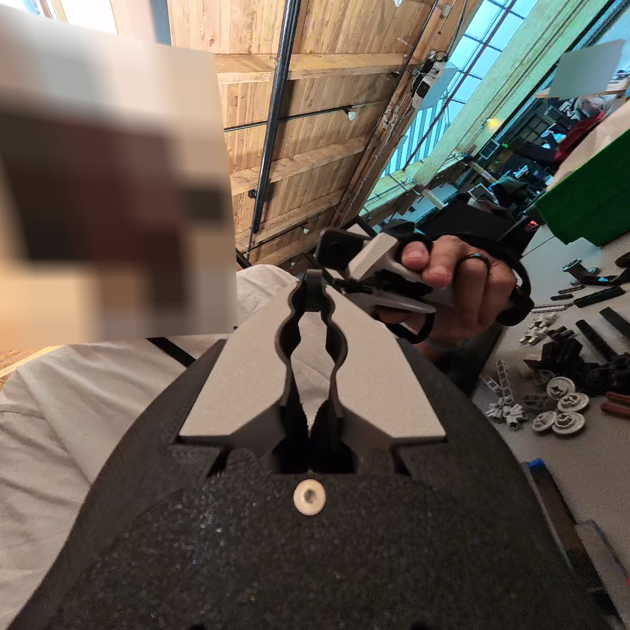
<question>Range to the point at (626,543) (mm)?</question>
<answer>112</answer>
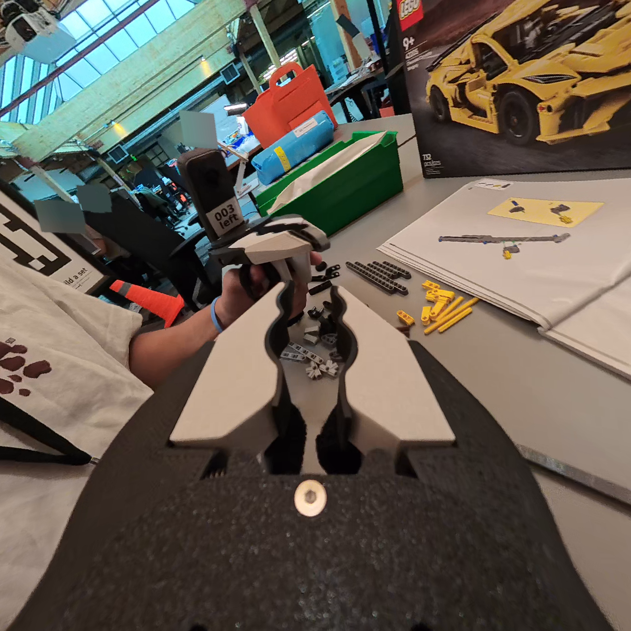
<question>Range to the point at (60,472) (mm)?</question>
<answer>207</answer>
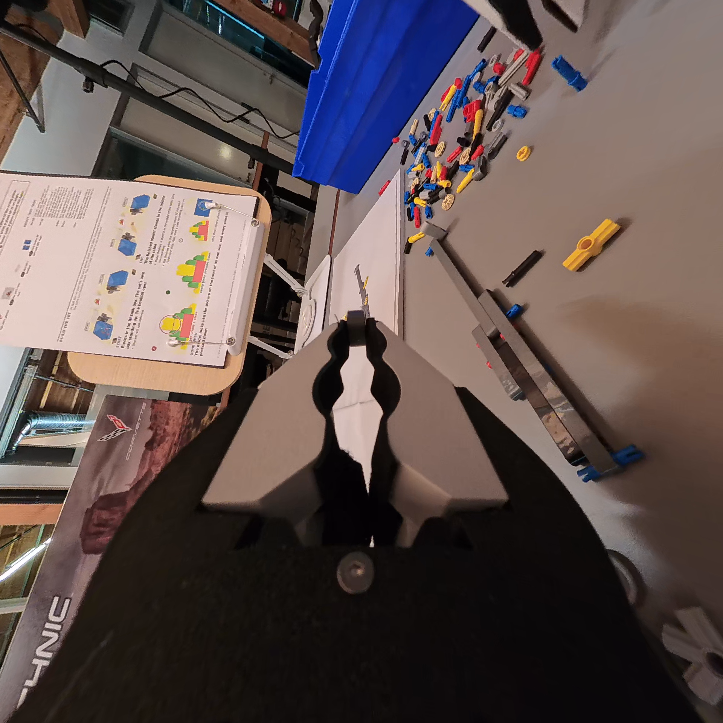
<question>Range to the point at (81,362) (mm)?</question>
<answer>420</answer>
